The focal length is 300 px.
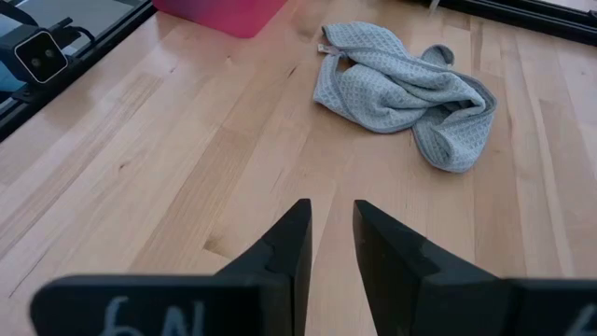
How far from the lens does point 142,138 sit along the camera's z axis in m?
0.314

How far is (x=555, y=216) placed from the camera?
1.012 feet

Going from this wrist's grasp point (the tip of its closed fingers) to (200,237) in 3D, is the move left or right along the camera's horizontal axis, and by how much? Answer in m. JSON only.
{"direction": "left", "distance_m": 0.095}

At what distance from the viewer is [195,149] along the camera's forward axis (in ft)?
1.025

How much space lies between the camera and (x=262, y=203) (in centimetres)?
28.5

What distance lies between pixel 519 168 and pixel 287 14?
38.2cm

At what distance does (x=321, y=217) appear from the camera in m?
0.283

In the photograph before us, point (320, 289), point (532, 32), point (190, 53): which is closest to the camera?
point (320, 289)

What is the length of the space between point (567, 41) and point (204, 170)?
0.624 metres

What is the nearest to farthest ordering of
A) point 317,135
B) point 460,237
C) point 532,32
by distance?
point 460,237, point 317,135, point 532,32

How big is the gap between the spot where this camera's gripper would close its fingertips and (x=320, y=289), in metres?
0.158

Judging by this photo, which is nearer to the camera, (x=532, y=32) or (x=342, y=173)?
(x=342, y=173)

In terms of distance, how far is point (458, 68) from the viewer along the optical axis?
436 millimetres

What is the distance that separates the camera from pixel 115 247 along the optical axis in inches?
9.79

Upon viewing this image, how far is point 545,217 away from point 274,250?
0.351 metres

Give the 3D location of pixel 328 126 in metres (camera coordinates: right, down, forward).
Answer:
(0.035, -0.049, 0.348)

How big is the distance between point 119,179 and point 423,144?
0.315m

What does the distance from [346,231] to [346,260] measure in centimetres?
2.7

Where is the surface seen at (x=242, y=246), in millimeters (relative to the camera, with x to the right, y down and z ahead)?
(-48, 66, 260)

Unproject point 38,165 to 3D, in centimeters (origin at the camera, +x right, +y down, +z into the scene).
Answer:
(-24.5, -0.4, 28.4)

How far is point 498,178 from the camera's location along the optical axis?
12.97 inches

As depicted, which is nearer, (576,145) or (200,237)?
(200,237)

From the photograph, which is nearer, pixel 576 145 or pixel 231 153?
pixel 231 153

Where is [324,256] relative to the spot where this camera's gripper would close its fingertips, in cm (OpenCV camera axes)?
(1.2, 5.6, 15.3)

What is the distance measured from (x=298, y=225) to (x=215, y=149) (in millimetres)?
249

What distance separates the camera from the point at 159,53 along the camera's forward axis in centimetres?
39.3

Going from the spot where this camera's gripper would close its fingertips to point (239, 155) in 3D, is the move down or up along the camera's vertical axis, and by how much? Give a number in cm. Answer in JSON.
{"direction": "up", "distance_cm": 3.3}
